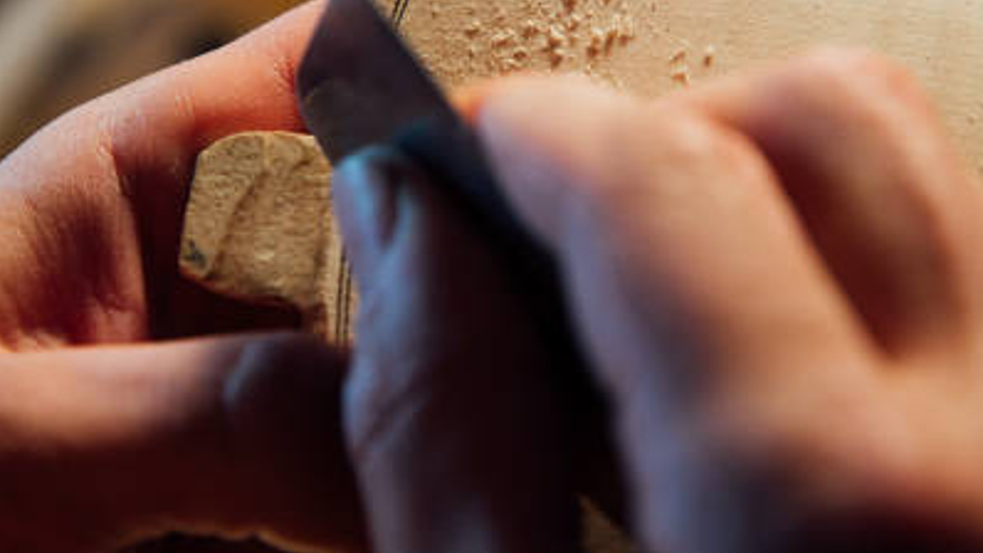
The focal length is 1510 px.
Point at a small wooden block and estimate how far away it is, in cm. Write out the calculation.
Pixel: (267, 225)
Edges: (223, 139), (327, 339)
Apparent size = √((327 - 223)² + (339 - 139)²) = 225 px
Real size ≈ 3.2 cm
Depth = focal length · real size / apparent size = 1510 · 3.2 / 225 = 21.5 cm
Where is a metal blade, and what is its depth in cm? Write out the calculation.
Pixel: (435, 141)
Edges: (322, 18), (598, 408)
Apparent size = √((598 - 322)² + (408 - 18)²) = 478 px
Real size ≈ 5.8 cm
Depth = focal length · real size / apparent size = 1510 · 5.8 / 478 = 18.3 cm
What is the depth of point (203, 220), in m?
0.214
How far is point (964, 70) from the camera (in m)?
0.210
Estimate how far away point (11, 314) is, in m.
0.230
